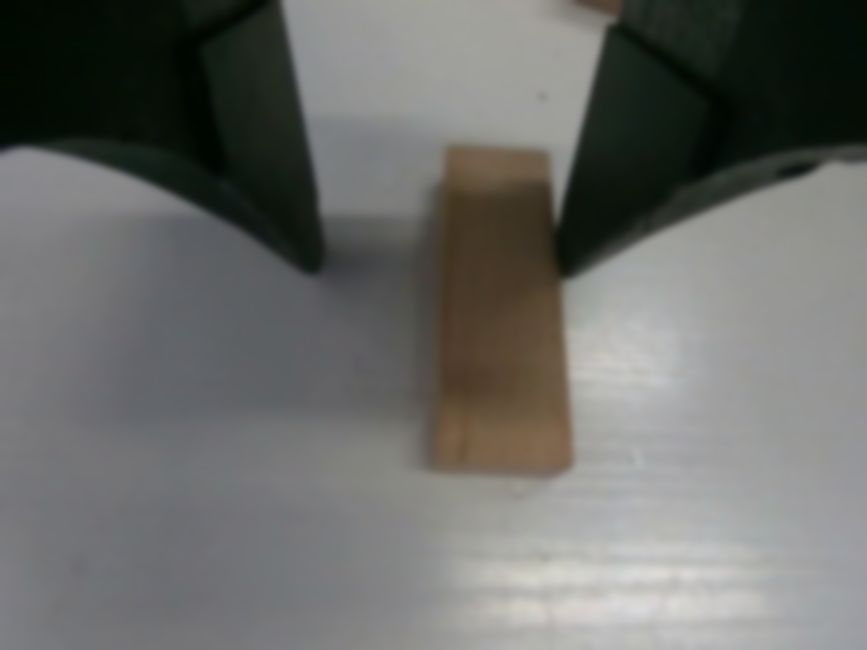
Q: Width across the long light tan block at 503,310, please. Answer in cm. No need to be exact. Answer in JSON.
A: {"estimate_cm": 3}
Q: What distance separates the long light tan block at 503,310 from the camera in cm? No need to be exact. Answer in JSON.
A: {"estimate_cm": 13}
